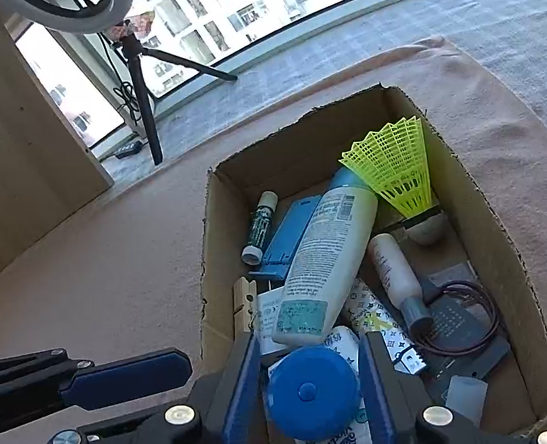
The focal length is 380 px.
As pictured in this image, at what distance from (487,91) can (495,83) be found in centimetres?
1.4

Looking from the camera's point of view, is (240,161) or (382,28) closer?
(240,161)

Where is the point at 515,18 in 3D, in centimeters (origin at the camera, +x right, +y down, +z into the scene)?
(30.6, -27.3, 37.4)

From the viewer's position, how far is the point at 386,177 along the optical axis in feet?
0.80

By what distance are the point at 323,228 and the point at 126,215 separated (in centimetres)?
34.8

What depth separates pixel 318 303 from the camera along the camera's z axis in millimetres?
211

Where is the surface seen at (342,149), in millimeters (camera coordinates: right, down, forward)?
(58, -62, 318)

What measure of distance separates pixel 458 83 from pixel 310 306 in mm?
280

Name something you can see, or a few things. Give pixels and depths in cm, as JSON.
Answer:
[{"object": "box", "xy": [516, 274], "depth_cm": 15.0}, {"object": "tape measure", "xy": [312, 394], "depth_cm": 17.5}, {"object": "wooden clothespin", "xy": [244, 308], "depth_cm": 24.6}, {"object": "dark card", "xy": [458, 335], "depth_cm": 18.9}]

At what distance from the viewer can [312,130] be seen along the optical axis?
30.7 centimetres

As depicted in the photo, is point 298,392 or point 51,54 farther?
point 51,54

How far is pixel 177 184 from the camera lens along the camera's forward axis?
1.571 ft

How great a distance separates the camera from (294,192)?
1.123 ft

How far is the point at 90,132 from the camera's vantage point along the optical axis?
0.72m

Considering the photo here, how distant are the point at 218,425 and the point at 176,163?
1.550 ft

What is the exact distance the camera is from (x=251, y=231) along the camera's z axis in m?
0.31

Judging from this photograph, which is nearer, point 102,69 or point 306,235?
point 306,235

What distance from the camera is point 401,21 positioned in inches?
19.24
